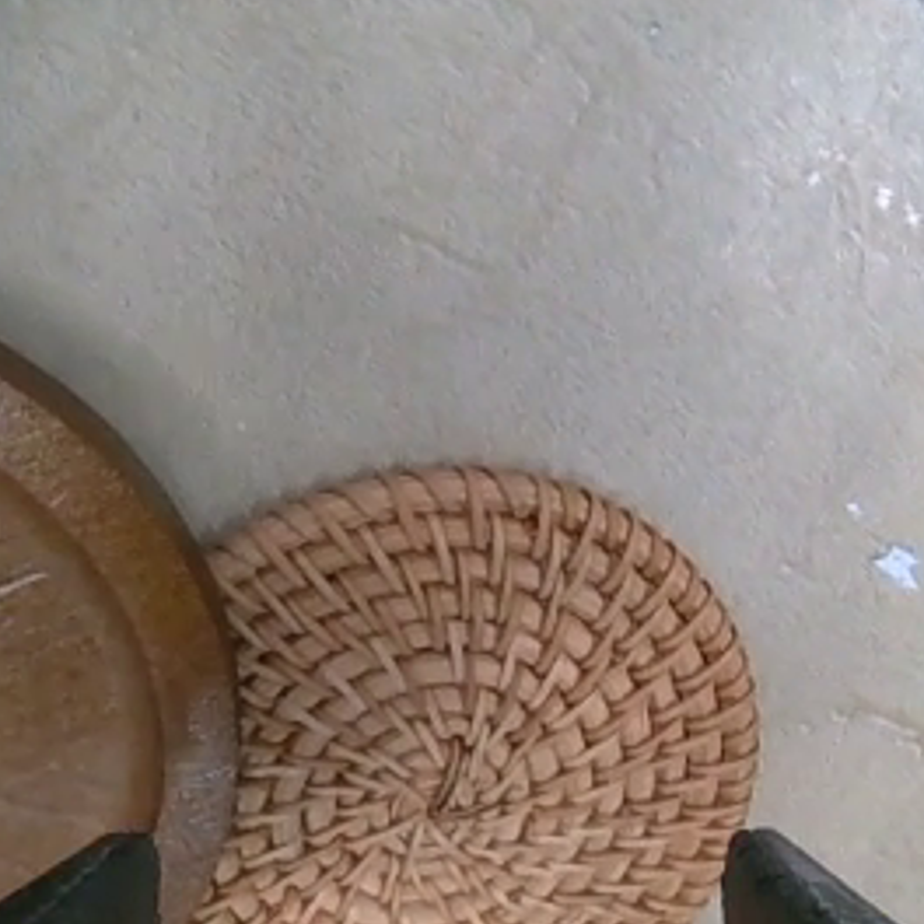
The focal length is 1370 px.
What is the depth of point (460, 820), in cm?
20.0
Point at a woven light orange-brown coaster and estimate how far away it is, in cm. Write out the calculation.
Pixel: (491, 677)
Edge pixels: (244, 747), (744, 810)
Size in pixels = √((744 − 244)² + (810 − 747)²) = 504 px
Real size ≈ 7.7 cm
Distance = focal length × real size ÷ size in pixels = 1370 × 7.7 ÷ 504 = 20.9 cm
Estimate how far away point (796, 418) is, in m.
0.188
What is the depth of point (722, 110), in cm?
16.8
